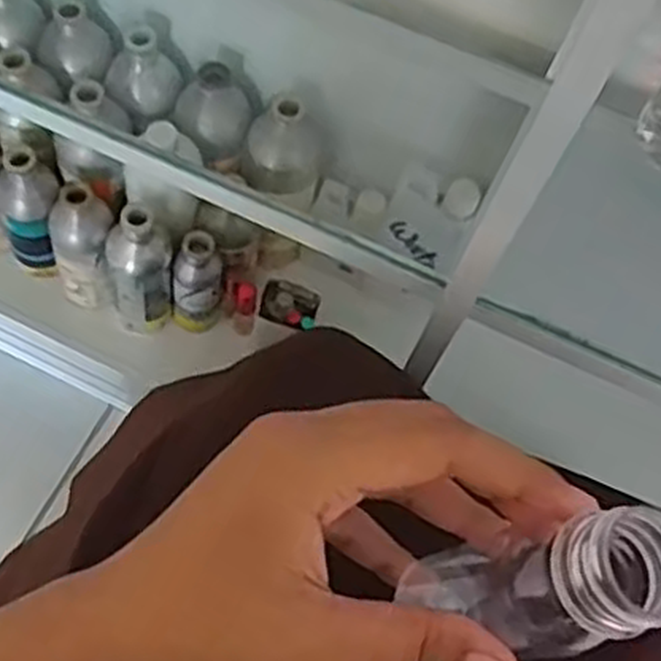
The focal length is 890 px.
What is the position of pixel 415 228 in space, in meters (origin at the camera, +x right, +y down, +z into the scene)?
(0.088, -0.108, 0.975)

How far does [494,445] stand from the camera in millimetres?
260

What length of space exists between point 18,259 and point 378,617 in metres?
0.905

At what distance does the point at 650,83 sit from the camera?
0.784 m

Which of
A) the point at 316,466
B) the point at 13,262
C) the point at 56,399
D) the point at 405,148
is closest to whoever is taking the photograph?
the point at 316,466

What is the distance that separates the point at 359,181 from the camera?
0.991 meters

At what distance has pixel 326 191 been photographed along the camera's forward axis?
3.405ft

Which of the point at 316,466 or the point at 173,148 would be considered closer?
the point at 316,466

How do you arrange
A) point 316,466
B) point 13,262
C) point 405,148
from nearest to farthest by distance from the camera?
1. point 316,466
2. point 405,148
3. point 13,262

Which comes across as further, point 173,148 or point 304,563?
point 173,148

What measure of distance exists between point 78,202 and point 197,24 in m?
0.312

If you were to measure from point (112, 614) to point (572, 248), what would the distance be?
0.692 metres

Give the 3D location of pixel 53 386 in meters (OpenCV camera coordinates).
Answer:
(-0.417, 0.084, 1.304)

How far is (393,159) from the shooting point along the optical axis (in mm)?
938

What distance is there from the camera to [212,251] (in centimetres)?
94.7

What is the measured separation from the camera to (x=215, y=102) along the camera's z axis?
0.972m

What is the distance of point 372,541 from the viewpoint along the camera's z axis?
0.321 m

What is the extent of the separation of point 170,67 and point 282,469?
2.651 feet

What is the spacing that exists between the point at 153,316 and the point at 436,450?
800mm

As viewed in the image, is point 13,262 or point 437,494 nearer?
point 437,494

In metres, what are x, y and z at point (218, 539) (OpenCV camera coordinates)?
(-0.032, 0.059, 0.248)

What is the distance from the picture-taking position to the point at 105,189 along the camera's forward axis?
952 mm

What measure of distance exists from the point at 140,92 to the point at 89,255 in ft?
0.608
